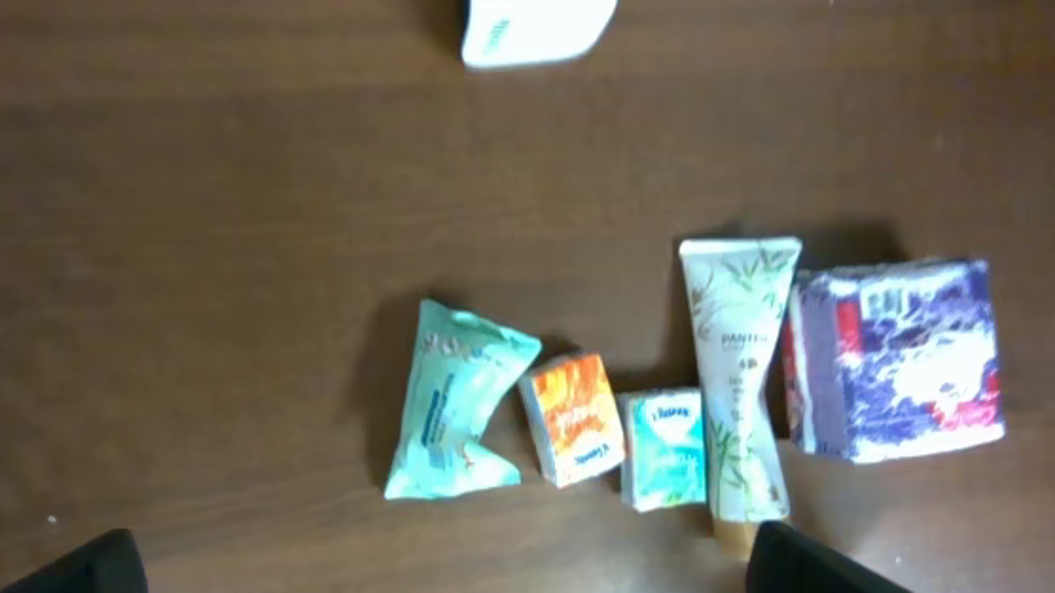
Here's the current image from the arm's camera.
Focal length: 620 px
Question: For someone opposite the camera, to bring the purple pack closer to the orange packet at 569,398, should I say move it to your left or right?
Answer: Right

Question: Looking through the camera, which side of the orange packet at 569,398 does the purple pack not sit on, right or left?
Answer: Left

